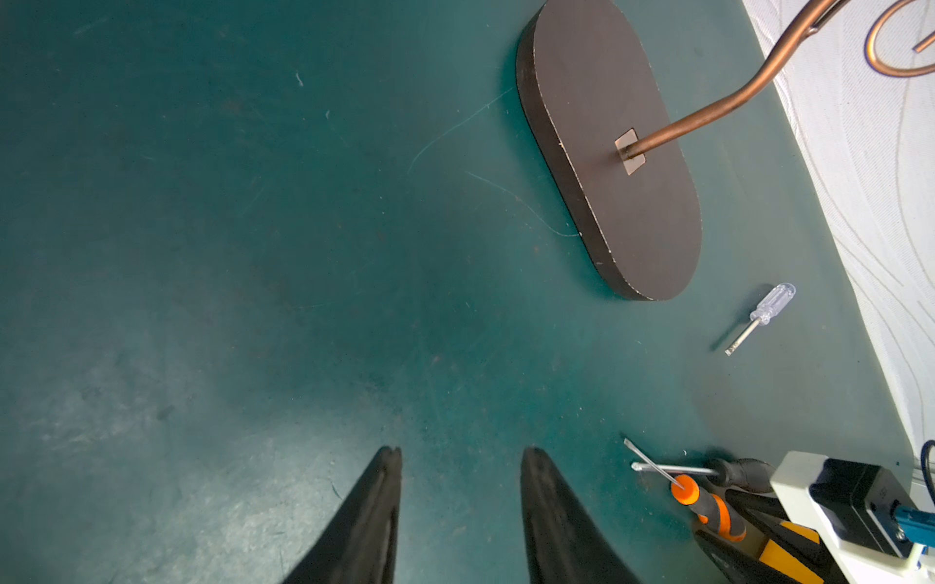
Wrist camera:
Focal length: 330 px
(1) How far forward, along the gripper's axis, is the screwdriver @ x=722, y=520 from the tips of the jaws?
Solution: 9.1 cm
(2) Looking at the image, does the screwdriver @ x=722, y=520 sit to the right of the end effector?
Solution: yes
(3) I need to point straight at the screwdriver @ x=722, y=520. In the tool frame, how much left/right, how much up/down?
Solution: 20.8 cm to the right; 18.7 cm down
